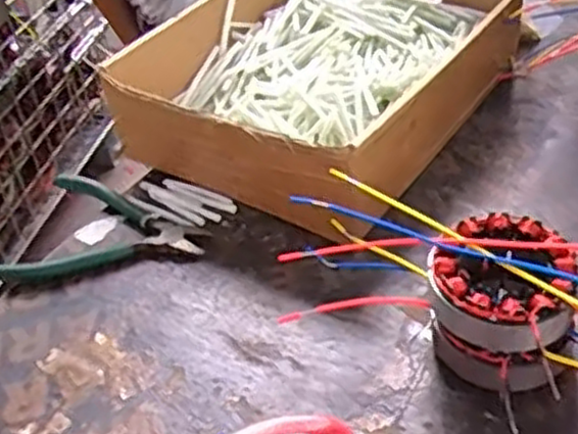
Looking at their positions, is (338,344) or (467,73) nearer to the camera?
(338,344)

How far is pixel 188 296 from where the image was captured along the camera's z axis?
555 millimetres

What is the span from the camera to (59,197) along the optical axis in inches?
53.96

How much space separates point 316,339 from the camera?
516 millimetres

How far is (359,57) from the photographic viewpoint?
0.657 metres

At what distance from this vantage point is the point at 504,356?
0.444 m

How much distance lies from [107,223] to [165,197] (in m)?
0.048

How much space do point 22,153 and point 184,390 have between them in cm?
89.8

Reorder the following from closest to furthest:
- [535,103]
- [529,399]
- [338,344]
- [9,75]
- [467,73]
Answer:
[529,399] < [338,344] < [467,73] < [535,103] < [9,75]

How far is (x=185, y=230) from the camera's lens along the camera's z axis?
59.2 cm

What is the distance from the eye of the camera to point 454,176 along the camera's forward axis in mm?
628

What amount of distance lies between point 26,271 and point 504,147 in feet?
1.284

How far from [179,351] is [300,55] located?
292 millimetres

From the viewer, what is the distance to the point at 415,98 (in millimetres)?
555

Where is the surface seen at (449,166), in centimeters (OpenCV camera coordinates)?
(13.4, -4.2, 63.6)

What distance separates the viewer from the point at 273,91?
26.34 inches

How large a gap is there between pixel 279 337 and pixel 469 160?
23.8 cm

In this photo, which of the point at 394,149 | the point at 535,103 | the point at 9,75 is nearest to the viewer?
the point at 394,149

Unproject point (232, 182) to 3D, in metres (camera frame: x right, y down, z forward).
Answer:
(-0.044, -0.028, 0.622)

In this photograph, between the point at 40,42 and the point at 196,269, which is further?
the point at 40,42

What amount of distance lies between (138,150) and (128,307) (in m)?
0.170

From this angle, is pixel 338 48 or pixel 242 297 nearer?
pixel 242 297

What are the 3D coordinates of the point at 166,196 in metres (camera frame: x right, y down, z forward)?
(-0.096, -0.017, 0.627)
